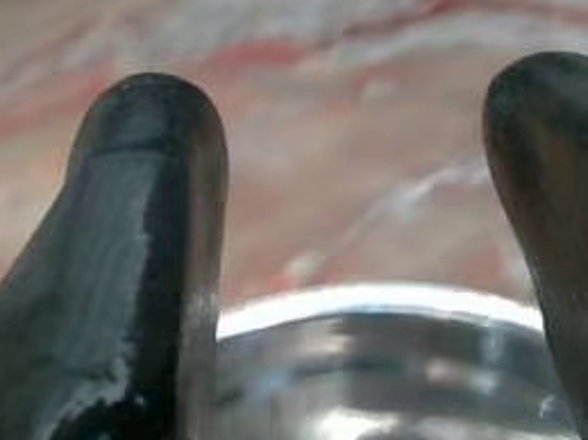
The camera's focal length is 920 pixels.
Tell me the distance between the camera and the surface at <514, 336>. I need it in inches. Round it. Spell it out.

eight inches

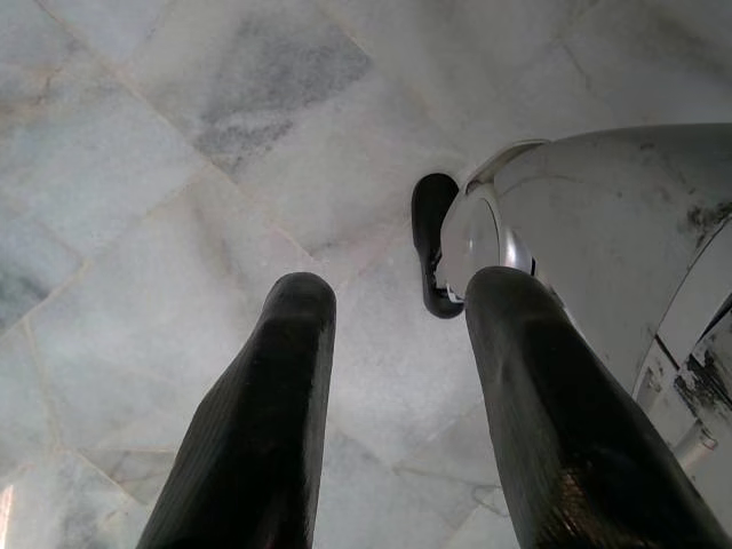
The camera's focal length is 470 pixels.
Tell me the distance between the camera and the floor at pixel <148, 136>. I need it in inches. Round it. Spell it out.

twenty-four inches

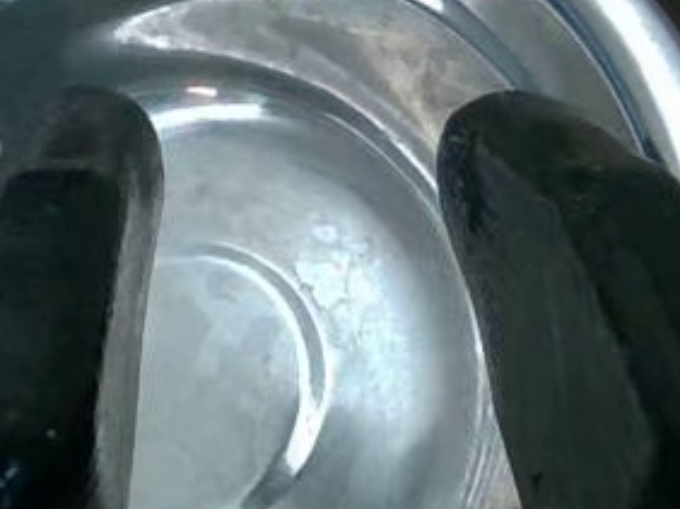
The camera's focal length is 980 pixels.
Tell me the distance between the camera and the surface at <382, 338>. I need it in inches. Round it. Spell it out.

six inches

